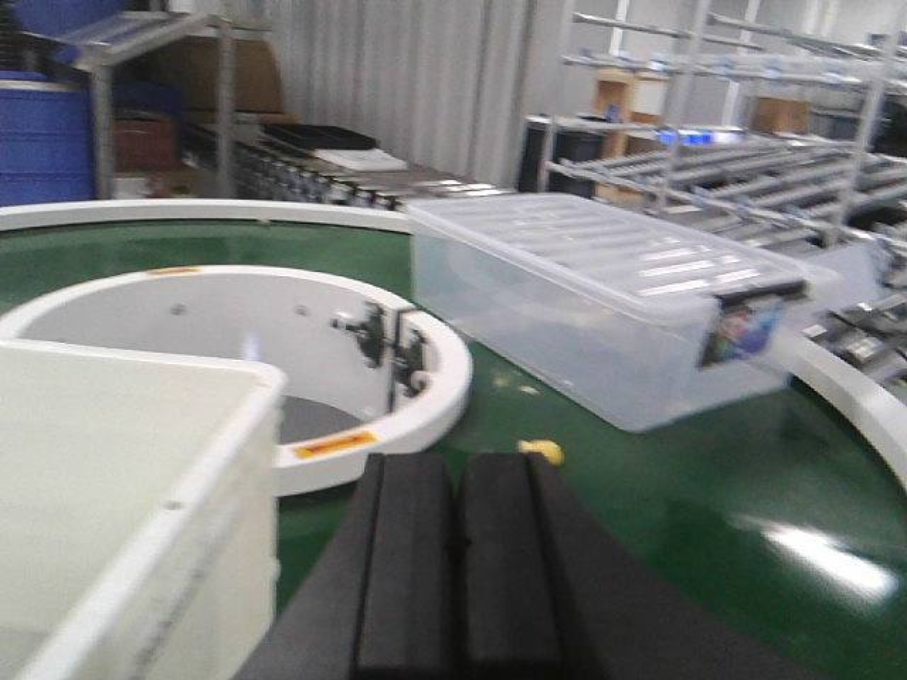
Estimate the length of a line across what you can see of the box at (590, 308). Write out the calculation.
Physical size ≈ 59.3 cm
Edges: (414, 256), (779, 365)
Apparent size = sqrt((779 - 414)^2 + (365 - 256)^2) = 381 px
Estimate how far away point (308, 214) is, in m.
1.76
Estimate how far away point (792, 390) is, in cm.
100.2
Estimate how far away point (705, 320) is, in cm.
81.2
